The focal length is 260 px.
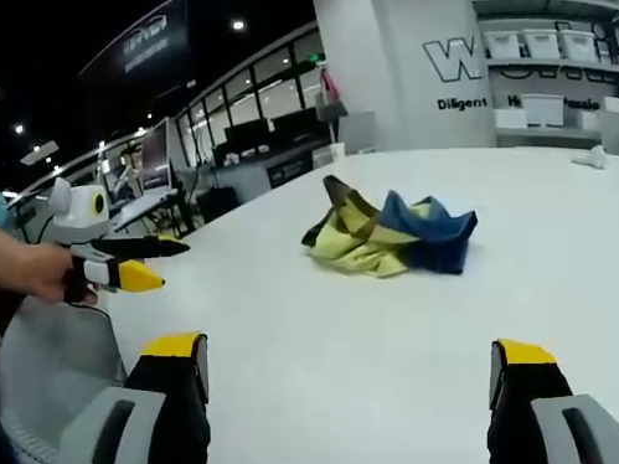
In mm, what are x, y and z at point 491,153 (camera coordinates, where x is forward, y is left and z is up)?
(754, -653, 285)

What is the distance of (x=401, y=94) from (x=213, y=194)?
230.7 cm

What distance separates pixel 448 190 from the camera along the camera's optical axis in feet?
1.757

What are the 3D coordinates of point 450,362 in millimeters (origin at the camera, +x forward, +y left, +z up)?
(182, -117, -115)

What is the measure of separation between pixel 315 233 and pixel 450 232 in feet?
0.698

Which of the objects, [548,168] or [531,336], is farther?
[548,168]

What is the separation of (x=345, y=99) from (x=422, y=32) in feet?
3.766

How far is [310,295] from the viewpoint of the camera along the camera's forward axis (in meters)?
0.335

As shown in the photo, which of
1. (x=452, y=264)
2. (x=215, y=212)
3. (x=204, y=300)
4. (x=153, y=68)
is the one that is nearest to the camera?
(x=452, y=264)

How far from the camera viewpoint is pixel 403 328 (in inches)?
9.42

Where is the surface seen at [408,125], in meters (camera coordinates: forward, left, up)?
(2.514, -1.045, 1.144)

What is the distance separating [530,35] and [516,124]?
770 millimetres

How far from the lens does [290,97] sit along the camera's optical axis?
392.0cm

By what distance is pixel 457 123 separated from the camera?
2183 mm

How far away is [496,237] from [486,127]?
2437 mm

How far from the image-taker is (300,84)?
369.5 cm

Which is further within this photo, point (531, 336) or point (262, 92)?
point (262, 92)

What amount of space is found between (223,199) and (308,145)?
109.3 centimetres

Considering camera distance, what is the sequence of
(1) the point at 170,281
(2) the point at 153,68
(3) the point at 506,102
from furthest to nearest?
1. (3) the point at 506,102
2. (2) the point at 153,68
3. (1) the point at 170,281

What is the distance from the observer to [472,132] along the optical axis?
2119mm

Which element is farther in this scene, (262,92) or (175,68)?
(262,92)

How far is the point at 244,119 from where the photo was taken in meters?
4.827

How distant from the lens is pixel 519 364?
62 mm
